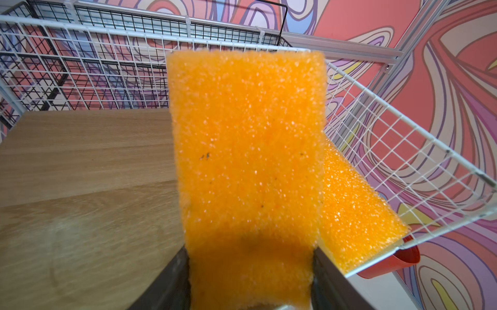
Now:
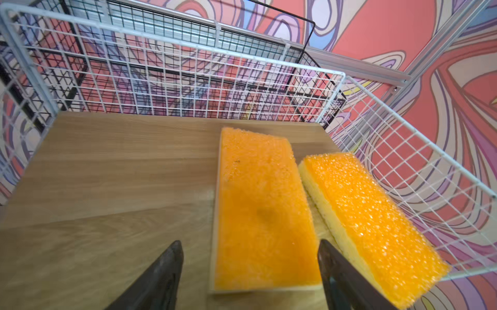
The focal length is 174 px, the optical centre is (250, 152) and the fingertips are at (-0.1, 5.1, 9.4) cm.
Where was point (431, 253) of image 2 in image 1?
[391, 216]
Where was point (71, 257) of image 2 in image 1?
[18, 235]
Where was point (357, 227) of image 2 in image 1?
[310, 196]
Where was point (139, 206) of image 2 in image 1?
[92, 189]
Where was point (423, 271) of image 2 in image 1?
[378, 233]
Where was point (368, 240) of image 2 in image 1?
[321, 208]
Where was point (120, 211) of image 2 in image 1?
[72, 194]
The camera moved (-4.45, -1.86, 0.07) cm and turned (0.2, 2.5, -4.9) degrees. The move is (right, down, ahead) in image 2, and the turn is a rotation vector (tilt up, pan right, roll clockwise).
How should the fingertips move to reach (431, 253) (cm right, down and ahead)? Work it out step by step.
Same point in image 1: (391, 216)
Lens distortion: small
Corrected for the turn = (391, 216) rotated by (-0.2, -2.5, 4.9) degrees = (373, 226)
Parallax in x = 373 - 431 = -58 px
Pixels from centre = 373 - 250 = 123 px
Depth = (focal length * move right - pixels from centre * move ahead) / parallax = (174 * (-4.45) - 123 * 0.07) / (-58) = (-774.3 - 8.61) / (-58) = -782.91 / (-58) = 13.5 cm
Right of the camera ≈ 14.1 cm
Down from the camera ≈ 7.4 cm
Offset = (right, down, depth) - fingertips = (14.1, 7.4, 13.5) - (-0.1, 5.1, 9.4) = (14.2, 2.3, 4.1) cm
Would closing now pinch that exact spot? no
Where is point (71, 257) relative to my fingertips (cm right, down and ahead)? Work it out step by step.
Same point in image 1: (18, 235)
Lens distortion: small
Corrected for the turn = (18, 235) rotated by (-0.2, -2.5, 4.9) degrees = (-12, 219)
Parallax in x = -12 - 71 = -83 px
Pixels from centre = -12 - 250 = -262 px
Depth = (focal length * move right - pixels from centre * move ahead) / parallax = (174 * (-4.45) - (-262) * 0.07) / (-83) = (-774.3 - (-18.34)) / (-83) = -755.96 / (-83) = 9.1 cm
Right of the camera ≈ -9.4 cm
Down from the camera ≈ 5.2 cm
Offset = (right, down, depth) - fingertips = (-9.4, 5.2, 9.1) - (-0.1, 5.1, 9.4) = (-9.3, 0.1, -0.3) cm
Would closing now pinch that exact spot? no
